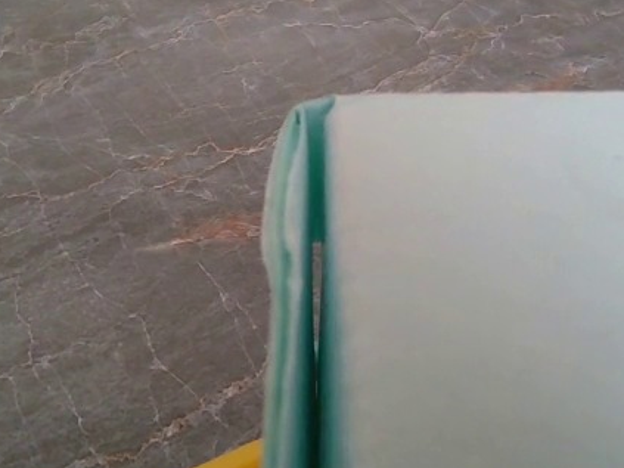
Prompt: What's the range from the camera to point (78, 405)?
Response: 13.5 centimetres

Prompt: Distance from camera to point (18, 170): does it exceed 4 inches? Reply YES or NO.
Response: YES

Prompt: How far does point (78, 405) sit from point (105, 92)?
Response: 11.7 centimetres

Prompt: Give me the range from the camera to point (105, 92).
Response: 20.7 centimetres

